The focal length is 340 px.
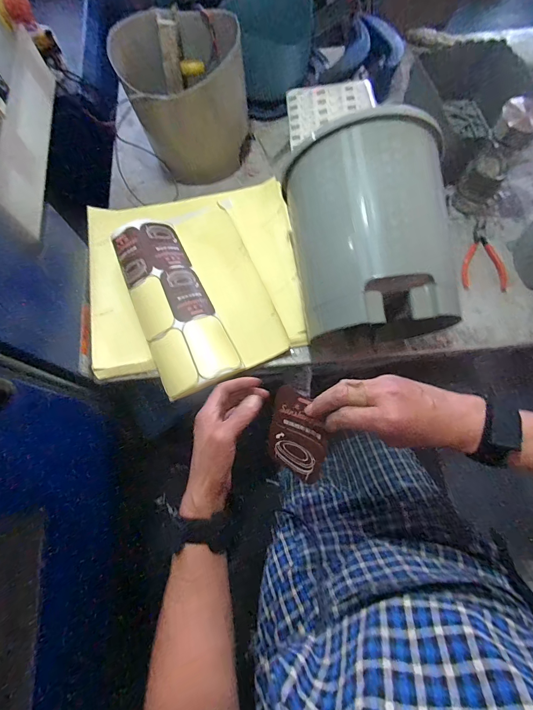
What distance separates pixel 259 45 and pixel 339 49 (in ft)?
0.805

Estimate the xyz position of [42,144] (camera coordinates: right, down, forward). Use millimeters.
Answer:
(-355, -335, 539)

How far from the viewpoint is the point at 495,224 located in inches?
26.36

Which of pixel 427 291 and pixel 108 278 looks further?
pixel 108 278

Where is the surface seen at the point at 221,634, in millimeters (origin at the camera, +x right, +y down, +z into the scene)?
(-39, 241, 293)

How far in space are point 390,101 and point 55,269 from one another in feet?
2.648

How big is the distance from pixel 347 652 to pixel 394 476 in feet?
1.076

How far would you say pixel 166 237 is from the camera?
0.636 m

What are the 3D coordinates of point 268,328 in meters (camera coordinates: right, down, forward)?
(0.004, -0.045, 0.588)

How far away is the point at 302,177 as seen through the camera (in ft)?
1.528

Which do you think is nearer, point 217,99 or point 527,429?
point 527,429

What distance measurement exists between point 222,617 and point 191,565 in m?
0.052

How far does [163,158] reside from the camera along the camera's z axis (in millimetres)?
677

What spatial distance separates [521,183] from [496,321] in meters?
0.328

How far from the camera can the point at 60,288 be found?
541 mm

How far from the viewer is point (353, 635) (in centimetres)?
26.6

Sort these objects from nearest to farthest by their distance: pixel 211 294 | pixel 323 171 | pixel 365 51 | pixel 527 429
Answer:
1. pixel 527 429
2. pixel 323 171
3. pixel 211 294
4. pixel 365 51

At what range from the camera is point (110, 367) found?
585 mm

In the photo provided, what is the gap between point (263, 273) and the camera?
61.2 cm

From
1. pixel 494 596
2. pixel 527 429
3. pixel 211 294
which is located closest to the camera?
pixel 527 429

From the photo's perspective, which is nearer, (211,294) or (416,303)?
(416,303)

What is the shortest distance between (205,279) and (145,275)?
0.105 m

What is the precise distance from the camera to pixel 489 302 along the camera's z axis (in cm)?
61.5
